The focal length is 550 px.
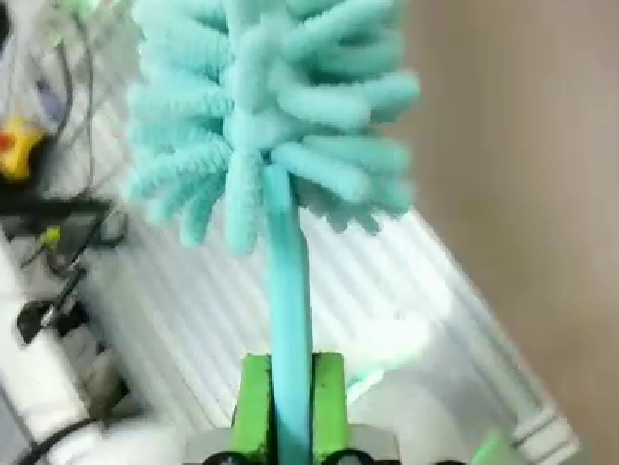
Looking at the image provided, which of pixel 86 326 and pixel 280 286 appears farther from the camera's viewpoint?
pixel 86 326

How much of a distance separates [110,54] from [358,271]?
496 millimetres

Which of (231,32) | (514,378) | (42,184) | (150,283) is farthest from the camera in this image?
(42,184)

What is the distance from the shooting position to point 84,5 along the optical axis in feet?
2.413

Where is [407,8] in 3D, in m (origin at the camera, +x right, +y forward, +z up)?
(0.079, 0.408, 0.177)

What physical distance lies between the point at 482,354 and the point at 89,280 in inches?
22.54

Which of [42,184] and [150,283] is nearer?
[150,283]

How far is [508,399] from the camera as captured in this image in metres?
0.511

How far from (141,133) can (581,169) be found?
32.5 centimetres

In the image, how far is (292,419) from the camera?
0.121 m

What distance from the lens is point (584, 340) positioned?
13.98 inches

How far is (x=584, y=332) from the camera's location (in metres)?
0.355

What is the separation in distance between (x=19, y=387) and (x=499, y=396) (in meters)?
0.675

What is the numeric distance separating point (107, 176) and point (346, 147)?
724mm

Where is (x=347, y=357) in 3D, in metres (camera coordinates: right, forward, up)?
(0.042, 0.589, -0.135)

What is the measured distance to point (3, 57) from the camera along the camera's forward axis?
89.6 cm

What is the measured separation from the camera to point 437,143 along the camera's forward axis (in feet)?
1.325

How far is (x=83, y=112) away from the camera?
789 mm

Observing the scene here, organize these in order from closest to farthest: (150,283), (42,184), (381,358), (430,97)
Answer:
1. (430,97)
2. (381,358)
3. (150,283)
4. (42,184)

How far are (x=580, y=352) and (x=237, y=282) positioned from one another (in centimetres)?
41.8

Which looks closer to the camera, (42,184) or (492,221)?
(492,221)

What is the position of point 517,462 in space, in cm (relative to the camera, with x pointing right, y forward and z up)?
(21.3, 49.9, -22.9)

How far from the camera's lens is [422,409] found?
1.558 feet
